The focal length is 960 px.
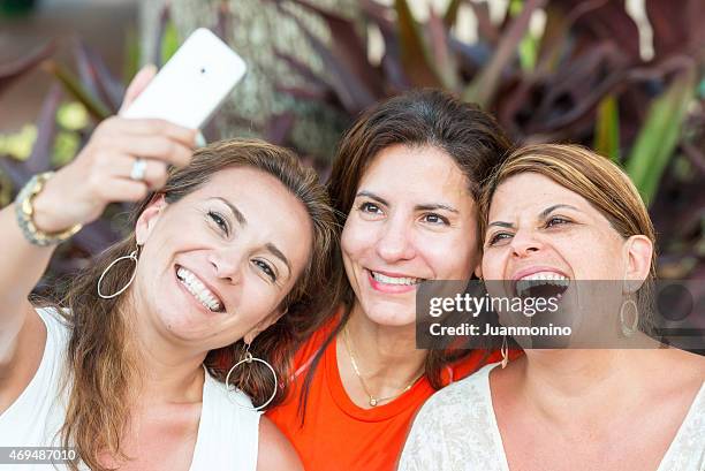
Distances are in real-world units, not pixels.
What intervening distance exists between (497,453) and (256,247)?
0.81m

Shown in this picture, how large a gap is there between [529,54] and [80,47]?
1951 millimetres

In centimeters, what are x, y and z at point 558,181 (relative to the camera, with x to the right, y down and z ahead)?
(50, -13, 235)

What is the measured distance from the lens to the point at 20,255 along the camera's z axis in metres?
1.77

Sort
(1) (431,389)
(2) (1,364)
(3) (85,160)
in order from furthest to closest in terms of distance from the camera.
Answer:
(1) (431,389) → (2) (1,364) → (3) (85,160)

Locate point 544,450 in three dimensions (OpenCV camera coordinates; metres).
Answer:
(0.49, 0.55, 2.44)

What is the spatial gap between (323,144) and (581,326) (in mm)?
1968

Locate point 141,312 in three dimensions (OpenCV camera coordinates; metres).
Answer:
(-0.55, 0.20, 2.49)

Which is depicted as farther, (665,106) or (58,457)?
(665,106)

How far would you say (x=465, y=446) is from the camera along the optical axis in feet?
8.12

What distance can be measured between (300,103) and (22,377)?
204 cm

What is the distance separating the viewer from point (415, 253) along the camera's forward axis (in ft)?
8.52

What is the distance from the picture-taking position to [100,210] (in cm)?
171

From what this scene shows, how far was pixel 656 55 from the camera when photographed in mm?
3842

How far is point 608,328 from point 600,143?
4.02 ft

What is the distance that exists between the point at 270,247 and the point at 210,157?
1.17 ft

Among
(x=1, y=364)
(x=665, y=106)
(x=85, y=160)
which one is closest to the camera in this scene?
(x=85, y=160)

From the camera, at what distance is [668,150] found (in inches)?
140

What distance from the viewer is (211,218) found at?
8.12 feet

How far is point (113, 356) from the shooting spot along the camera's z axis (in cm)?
252

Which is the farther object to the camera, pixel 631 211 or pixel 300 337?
pixel 300 337

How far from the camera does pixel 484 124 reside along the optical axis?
2.79 m

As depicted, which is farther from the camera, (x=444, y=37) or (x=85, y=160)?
(x=444, y=37)
